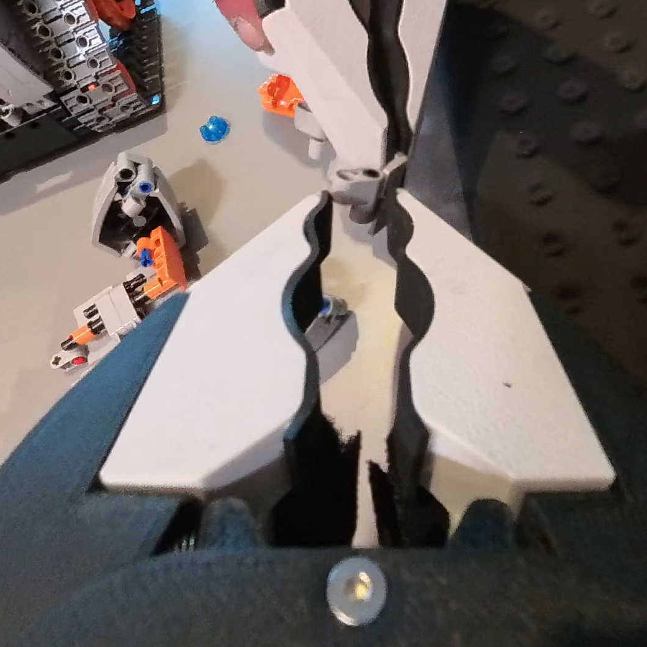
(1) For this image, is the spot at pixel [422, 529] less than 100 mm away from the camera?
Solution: no
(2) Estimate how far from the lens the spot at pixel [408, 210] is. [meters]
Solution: 0.116
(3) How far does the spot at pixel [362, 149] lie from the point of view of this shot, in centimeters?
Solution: 14.6
